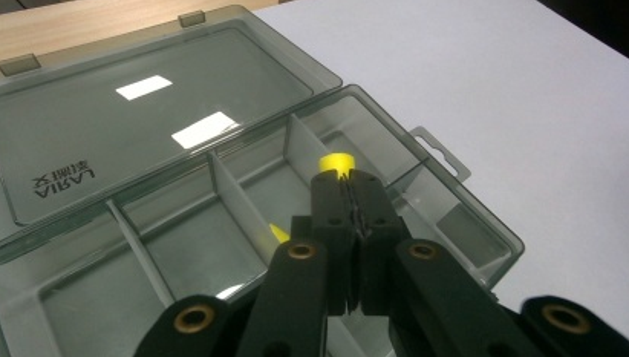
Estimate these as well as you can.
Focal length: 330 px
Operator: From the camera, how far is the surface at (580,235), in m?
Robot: 0.224
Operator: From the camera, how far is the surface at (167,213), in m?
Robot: 0.181
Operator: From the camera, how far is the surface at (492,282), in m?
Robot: 0.155
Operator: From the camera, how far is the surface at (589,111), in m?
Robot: 0.296
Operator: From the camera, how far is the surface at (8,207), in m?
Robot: 0.167
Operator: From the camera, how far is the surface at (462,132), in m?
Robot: 0.256
